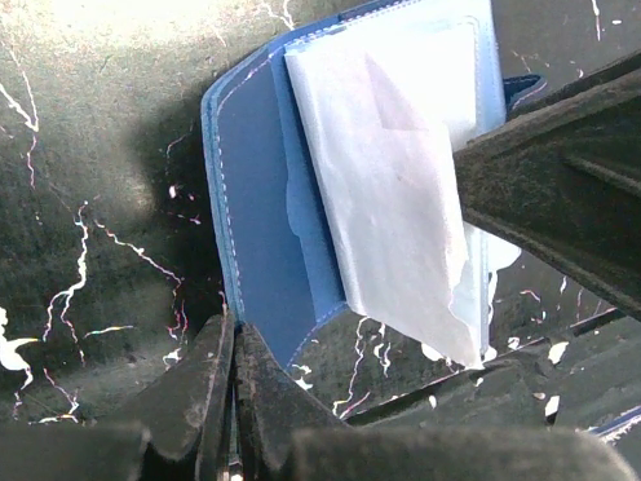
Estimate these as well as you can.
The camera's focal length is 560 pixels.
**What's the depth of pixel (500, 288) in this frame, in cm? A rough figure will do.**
It's 26 centimeters away.

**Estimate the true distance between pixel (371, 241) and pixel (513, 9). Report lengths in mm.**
Looks like 114 millimeters.

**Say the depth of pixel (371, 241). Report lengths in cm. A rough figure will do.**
About 18 centimeters.

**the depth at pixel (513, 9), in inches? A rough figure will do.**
Roughly 9 inches.

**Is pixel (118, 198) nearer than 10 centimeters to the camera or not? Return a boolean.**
False

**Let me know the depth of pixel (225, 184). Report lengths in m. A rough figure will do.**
Roughly 0.13 meters from the viewpoint.

